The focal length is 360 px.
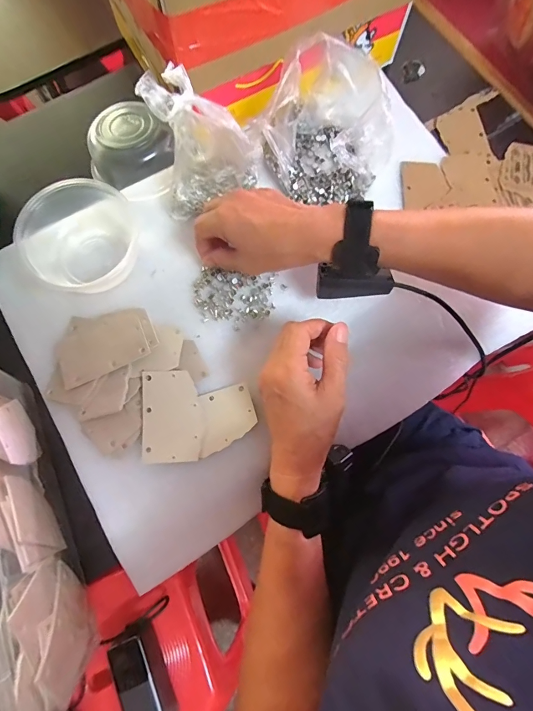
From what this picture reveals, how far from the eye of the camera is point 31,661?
0.23 meters

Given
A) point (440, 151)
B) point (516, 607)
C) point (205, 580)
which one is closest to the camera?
point (516, 607)

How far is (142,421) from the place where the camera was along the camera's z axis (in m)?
0.34

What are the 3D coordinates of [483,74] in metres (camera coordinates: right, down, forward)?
(0.301, -0.390, 0.502)

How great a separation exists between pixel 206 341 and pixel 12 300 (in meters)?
0.21

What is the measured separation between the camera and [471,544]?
0.23 m

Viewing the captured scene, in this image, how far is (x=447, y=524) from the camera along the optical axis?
26.0cm

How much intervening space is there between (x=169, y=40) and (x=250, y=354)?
0.28 meters

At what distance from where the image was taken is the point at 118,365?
13.47 inches

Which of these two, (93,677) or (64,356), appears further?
(93,677)

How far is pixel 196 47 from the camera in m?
0.32

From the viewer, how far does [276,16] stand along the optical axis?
329mm

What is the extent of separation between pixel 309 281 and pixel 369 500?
9.36 inches

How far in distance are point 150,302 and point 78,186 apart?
0.418 ft

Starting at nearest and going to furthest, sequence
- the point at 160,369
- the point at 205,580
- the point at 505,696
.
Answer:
the point at 505,696
the point at 160,369
the point at 205,580

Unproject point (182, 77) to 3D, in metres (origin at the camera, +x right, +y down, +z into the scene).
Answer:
(-0.072, -0.238, 0.310)

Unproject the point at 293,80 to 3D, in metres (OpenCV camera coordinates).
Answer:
(0.025, -0.259, 0.340)

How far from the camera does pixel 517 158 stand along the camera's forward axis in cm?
43.6

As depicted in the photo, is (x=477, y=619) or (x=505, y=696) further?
(x=477, y=619)

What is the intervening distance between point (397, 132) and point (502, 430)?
1.01 m

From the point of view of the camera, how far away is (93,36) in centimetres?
53.7

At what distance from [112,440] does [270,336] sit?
0.18 metres

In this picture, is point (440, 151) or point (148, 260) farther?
point (440, 151)
